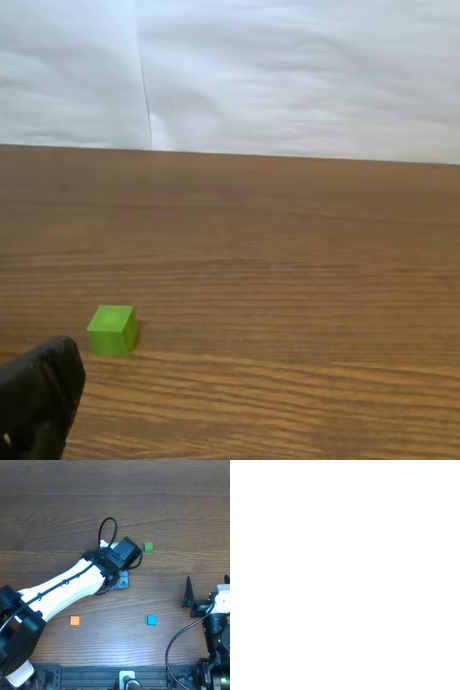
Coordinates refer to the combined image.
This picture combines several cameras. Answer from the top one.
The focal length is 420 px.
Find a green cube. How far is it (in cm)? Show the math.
Position in the image: (114, 327)
Edges: (87, 331), (138, 331)
Size in the image = 138 - 87 = 51 px
True size: about 3.6 cm
Distance from the camera = focal length * true size / size in the image = 420 * 3.6 / 51 = 29.6 cm
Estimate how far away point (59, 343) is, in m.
0.093
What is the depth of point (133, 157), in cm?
62.8
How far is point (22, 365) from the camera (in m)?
0.081
